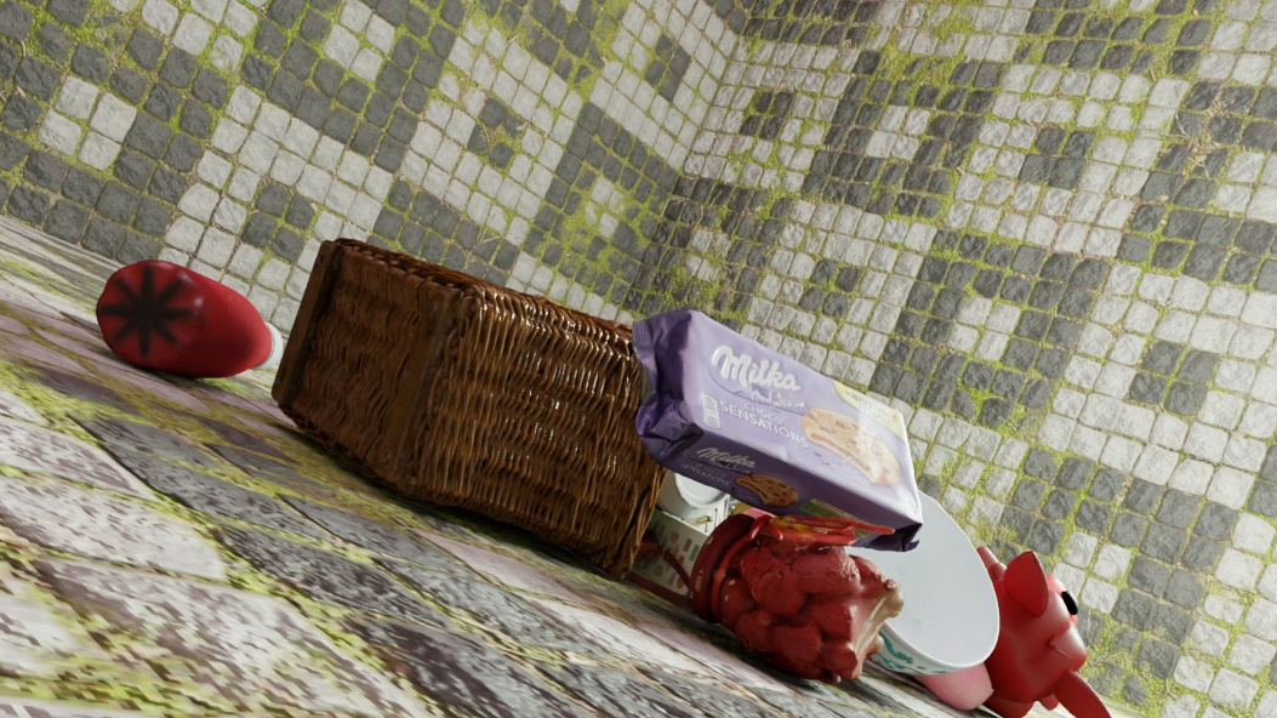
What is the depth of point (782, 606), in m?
0.601
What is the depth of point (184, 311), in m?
0.806
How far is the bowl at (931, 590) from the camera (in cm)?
77.2
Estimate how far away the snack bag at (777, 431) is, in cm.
68.2
